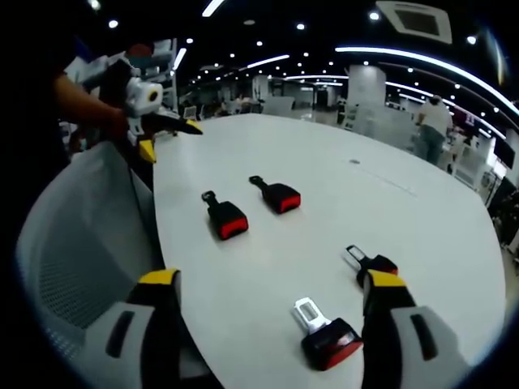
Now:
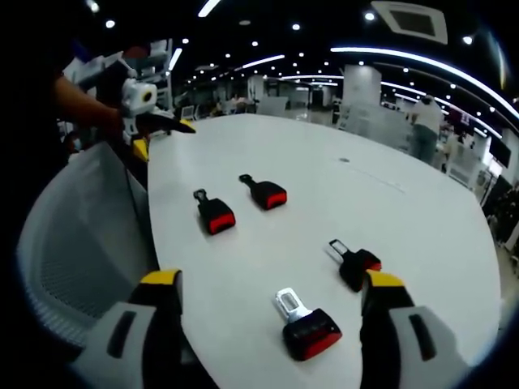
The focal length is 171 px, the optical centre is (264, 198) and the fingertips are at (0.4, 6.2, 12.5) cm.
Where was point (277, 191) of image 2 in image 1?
[291, 194]
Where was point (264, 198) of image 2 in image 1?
[277, 202]
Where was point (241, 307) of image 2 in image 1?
[256, 317]
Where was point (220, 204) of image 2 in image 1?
[232, 208]
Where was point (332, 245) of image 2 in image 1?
[349, 251]
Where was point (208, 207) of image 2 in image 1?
[218, 211]
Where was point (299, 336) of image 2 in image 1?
[320, 347]
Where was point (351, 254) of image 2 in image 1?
[368, 261]
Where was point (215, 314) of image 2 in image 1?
[228, 324]
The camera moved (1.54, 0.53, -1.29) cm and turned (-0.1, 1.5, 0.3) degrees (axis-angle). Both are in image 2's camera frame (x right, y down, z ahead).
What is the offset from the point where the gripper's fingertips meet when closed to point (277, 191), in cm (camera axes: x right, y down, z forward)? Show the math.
In image 1: (291, 194)
Lens distortion: small
Without the rotation = (291, 194) rotated by (0.1, -1.5, -0.3) degrees = (286, 194)
Parallax in x = 286 - 277 = 9 px, too small to triangulate
Estimated depth ~ 31.8 cm
Right of the camera = (x - centre x) * depth / focal length = (277 - 264) * 31.8 / 171 = 2.4 cm
Down from the camera = (y - centre y) * depth / focal length = (191 - 198) * 31.8 / 171 = -1.3 cm
From the fingertips = (right, down, depth) - fingertips = (2.4, -1.3, 31.8) - (0.4, 6.2, 12.5) = (2.0, -7.5, 19.3) cm
Between the fingers? no
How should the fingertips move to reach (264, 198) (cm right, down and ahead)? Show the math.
In image 1: (277, 202)
Lens distortion: too large to triangulate
Estimated depth ~ 31.1 cm
Right of the camera = (x - centre x) * depth / focal length = (264 - 264) * 31.1 / 171 = 0.0 cm
Down from the camera = (y - centre y) * depth / focal length = (198 - 198) * 31.1 / 171 = 0.0 cm
From the fingertips = (right, down, depth) - fingertips = (0.0, 0.0, 31.1) - (0.4, 6.2, 12.5) = (-0.4, -6.2, 18.6) cm
Between the fingers? no
